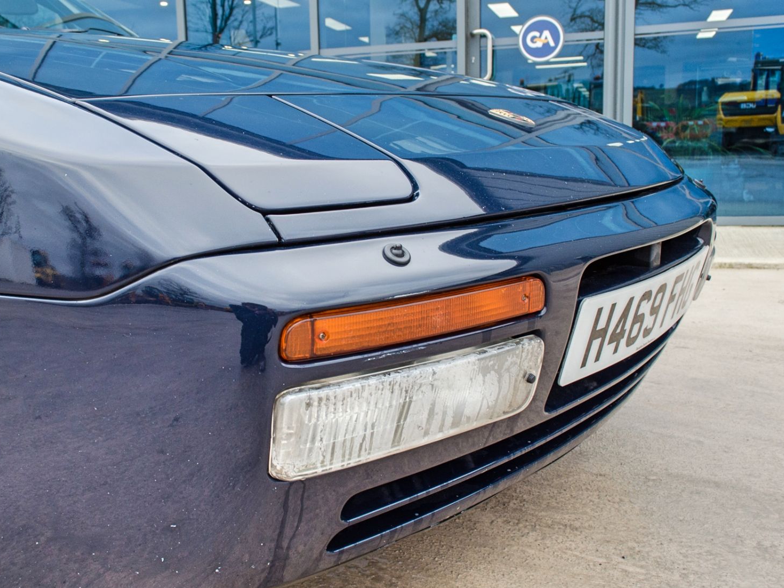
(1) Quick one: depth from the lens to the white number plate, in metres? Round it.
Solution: The depth is 1.5 m.
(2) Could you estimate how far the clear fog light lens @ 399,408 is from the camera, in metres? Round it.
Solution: It's about 1.2 m away.
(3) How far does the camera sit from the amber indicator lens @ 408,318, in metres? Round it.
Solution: About 1.2 m from the camera.
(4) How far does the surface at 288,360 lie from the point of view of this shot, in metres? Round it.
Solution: Somewhere near 1.2 m.
